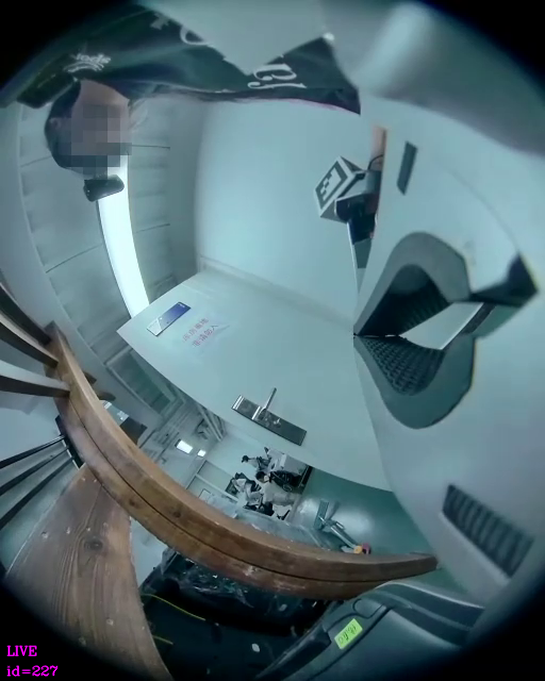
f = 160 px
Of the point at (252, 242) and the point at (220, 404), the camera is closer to the point at (220, 404).
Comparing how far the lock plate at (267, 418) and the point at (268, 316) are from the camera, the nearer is the lock plate at (267, 418).
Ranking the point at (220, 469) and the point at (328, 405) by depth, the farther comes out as the point at (220, 469).
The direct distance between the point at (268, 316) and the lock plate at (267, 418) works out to 25.1 inches.
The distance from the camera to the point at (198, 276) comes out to 48.6 inches.
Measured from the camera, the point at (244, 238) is 40.9 inches away.
